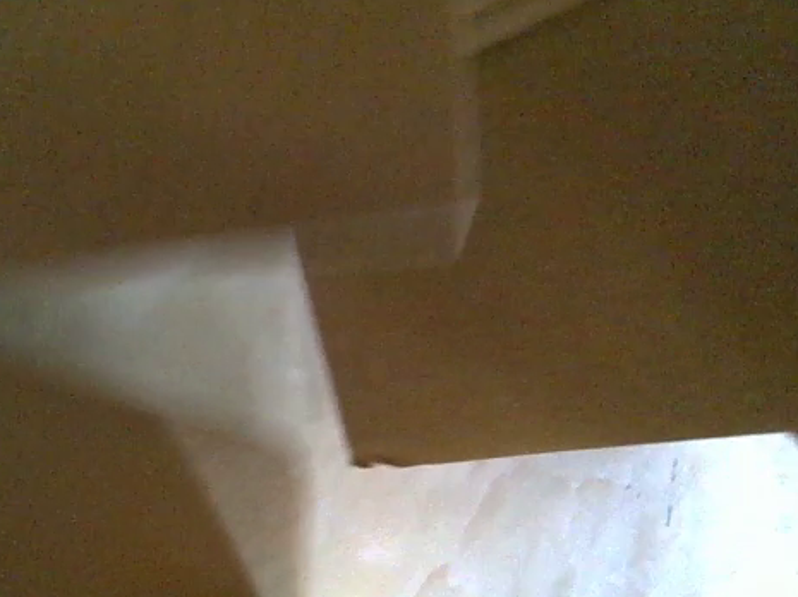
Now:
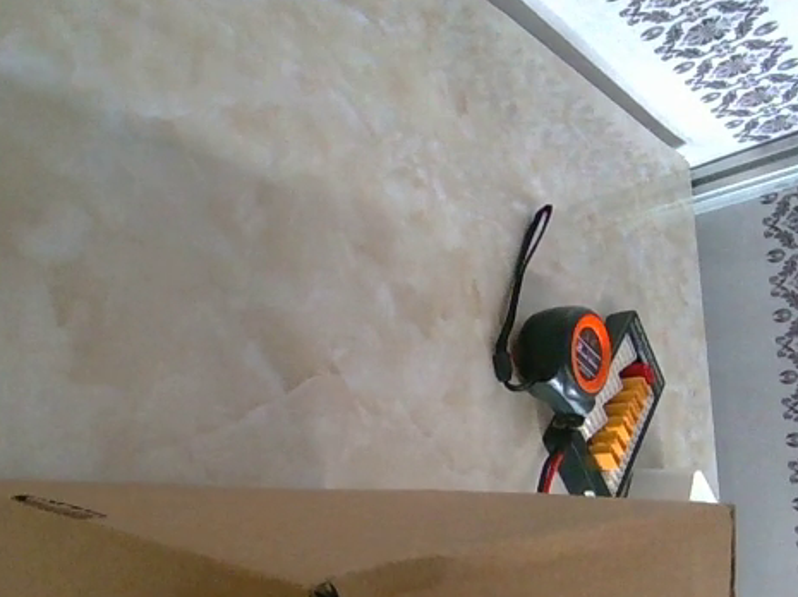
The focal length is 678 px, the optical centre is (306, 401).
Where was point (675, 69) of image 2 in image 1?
out of view
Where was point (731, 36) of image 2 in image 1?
out of view
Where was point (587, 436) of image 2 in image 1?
out of view
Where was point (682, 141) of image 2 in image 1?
out of view
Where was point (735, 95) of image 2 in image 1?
out of view
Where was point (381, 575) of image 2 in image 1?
moved
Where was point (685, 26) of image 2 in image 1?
out of view
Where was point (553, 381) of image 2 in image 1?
out of view
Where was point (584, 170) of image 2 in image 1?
out of view
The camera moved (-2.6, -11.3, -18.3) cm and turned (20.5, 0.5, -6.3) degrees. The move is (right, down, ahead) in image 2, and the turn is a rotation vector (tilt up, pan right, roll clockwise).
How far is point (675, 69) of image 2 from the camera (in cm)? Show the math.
In image 1: out of view, so can't triangulate
Estimated depth ≈ 53.0 cm
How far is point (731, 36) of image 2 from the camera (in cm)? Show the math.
In image 1: out of view, so can't triangulate
Estimated depth ≈ 49.5 cm
